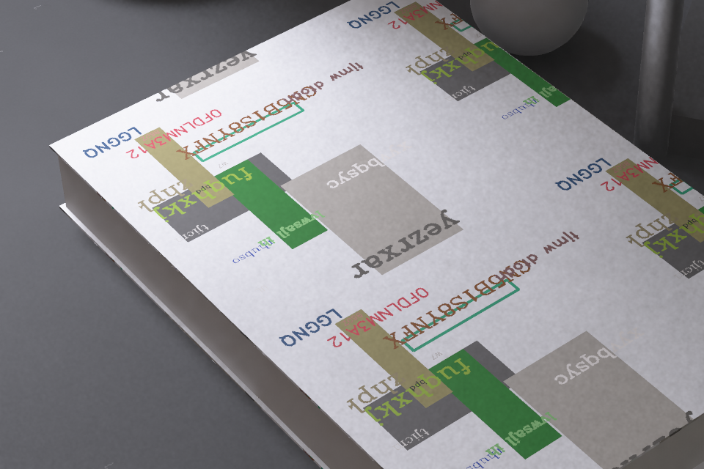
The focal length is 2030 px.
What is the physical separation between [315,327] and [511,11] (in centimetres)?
16.7

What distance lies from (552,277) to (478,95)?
9.0 centimetres

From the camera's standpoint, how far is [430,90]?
2.243ft

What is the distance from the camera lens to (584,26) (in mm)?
753

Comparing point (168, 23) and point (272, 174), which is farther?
point (168, 23)

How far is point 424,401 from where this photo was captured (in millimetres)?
581

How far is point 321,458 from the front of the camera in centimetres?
60.1

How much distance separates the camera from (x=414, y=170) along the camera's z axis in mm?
654

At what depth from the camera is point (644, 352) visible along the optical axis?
0.593 m

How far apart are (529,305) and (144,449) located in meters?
0.123

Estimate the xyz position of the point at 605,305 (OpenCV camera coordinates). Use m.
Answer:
(0.076, 0.021, 0.608)

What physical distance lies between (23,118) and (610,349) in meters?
0.243

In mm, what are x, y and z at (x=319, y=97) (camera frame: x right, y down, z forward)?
(-11, -46, 682)

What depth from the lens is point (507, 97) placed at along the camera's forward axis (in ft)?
2.231

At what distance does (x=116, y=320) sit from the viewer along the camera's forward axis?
2.123ft

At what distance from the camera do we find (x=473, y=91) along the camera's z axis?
2.239 ft

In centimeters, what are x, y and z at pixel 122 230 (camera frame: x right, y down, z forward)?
(-7.3, -0.1, 65.1)

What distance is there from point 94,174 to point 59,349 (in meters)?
0.059

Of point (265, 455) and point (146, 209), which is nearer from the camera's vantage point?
point (265, 455)

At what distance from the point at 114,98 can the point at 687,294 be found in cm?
23.0

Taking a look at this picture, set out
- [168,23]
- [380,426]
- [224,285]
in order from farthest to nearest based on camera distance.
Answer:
[168,23]
[224,285]
[380,426]

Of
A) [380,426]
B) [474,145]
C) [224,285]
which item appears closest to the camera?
[380,426]

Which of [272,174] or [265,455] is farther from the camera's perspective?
[272,174]
